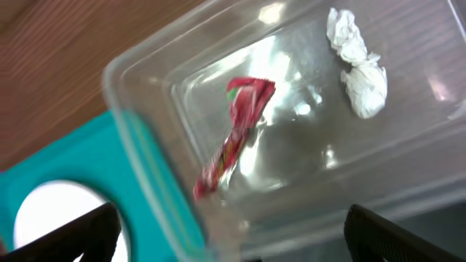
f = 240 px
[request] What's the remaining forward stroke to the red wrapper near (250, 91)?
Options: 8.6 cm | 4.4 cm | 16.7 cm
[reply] 16.7 cm
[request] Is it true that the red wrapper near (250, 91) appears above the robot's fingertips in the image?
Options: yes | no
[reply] yes
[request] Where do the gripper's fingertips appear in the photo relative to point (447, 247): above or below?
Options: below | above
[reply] above
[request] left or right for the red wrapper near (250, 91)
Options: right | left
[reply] right
